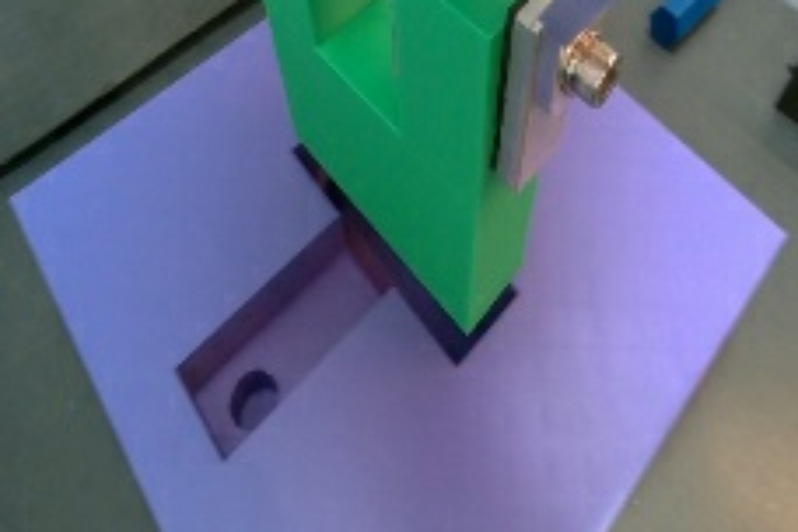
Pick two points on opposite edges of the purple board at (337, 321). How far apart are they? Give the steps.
Physical size ~ 24.1 cm
Edges: (73, 157), (623, 499)
Size in the image = sqrt((623 - 73)**2 + (499 - 157)**2) = 648 px
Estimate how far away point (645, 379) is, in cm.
19.6
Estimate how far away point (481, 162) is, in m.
0.14
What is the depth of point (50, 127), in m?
0.30
